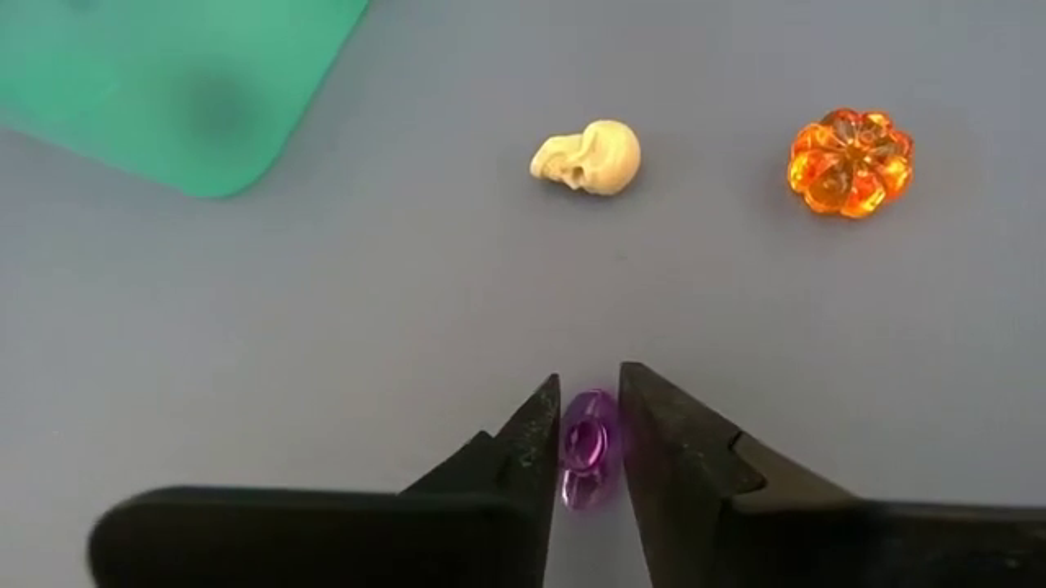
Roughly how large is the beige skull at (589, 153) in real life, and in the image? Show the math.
Actual size ≈ 2.2 cm
Endpoints: (545, 143), (637, 165)
Size in the image = √((637 − 545)² + (165 − 143)²) = 95 px
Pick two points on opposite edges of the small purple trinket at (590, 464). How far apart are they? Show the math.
Actual size ≈ 2.3 cm
Endpoints: (590, 391), (590, 507)
Size in the image = 507 − 391 = 116 px
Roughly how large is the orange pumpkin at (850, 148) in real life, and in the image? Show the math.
Actual size ≈ 2.3 cm
Endpoints: (847, 216), (853, 111)
Size in the image = √((853 − 847)² + (216 − 111)²) = 105 px
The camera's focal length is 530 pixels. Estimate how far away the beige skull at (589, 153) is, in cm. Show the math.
Distance from the camera = focal length × actual size ÷ size in the image = 530 × 2.2 ÷ 95 = 12.3 cm
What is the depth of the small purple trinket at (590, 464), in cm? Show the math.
Distance from the camera = focal length × actual size ÷ size in the image = 530 × 2.3 ÷ 116 = 10.5 cm
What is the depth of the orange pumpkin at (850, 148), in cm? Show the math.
Distance from the camera = focal length × actual size ÷ size in the image = 530 × 2.3 ÷ 105 = 11.6 cm
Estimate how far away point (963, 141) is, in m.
0.113
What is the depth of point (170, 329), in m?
0.142
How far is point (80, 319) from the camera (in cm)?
14.9
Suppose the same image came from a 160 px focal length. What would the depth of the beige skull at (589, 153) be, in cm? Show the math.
Distance from the camera = focal length × actual size ÷ size in the image = 160 × 2.2 ÷ 95 = 3.7 cm
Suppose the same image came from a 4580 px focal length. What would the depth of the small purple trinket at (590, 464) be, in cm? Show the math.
Distance from the camera = focal length × actual size ÷ size in the image = 4580 × 2.3 ÷ 116 = 90.8 cm
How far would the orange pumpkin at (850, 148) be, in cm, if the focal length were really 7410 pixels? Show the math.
Distance from the camera = focal length × actual size ÷ size in the image = 7410 × 2.3 ÷ 105 = 162.3 cm
